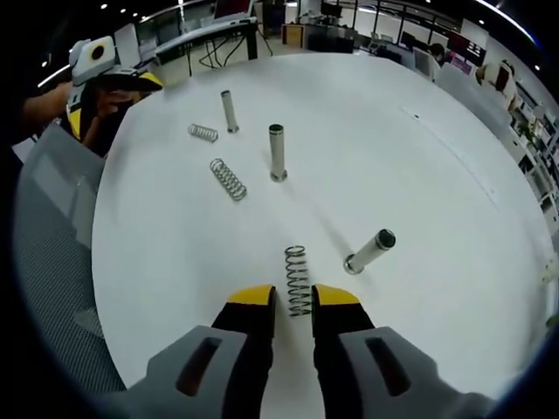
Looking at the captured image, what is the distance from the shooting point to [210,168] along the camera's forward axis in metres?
0.189

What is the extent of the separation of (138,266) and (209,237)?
0.273ft

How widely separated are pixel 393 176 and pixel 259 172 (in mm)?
149

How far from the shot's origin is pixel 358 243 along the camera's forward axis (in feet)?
0.473

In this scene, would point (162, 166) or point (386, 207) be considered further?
point (162, 166)

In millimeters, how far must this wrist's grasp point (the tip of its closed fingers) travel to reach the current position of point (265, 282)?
21

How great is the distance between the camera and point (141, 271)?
0.410 ft

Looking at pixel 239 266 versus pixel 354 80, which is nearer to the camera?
pixel 239 266

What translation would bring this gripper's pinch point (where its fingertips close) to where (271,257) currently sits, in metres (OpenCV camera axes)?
(-0.017, -0.023, 0.013)

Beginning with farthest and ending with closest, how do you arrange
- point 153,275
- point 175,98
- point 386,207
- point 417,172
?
point 175,98 > point 417,172 > point 386,207 > point 153,275

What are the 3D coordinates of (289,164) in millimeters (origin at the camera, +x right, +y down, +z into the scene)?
(2, -44, 190)

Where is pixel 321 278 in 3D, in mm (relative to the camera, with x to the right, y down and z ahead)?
(26, 54, 130)

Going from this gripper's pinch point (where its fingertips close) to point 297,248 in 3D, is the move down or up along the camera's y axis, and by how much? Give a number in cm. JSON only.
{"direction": "up", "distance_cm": 2.9}

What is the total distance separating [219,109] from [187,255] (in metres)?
0.240

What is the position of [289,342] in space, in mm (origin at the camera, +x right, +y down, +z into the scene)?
(1, 95, 104)

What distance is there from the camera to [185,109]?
0.905 feet

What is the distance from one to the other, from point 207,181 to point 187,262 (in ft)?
0.283

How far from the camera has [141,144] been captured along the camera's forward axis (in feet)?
0.745

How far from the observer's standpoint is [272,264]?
135 mm

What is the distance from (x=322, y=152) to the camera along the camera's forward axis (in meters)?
0.202

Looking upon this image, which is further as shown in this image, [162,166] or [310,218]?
[162,166]

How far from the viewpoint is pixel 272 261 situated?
13.7 cm

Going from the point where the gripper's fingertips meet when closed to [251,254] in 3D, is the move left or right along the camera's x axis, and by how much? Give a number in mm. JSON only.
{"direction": "left", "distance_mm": 32}

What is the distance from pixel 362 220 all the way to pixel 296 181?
0.073m

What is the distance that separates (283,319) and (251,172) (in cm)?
13.9

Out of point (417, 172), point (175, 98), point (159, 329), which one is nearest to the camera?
point (159, 329)

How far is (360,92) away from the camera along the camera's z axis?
313 millimetres
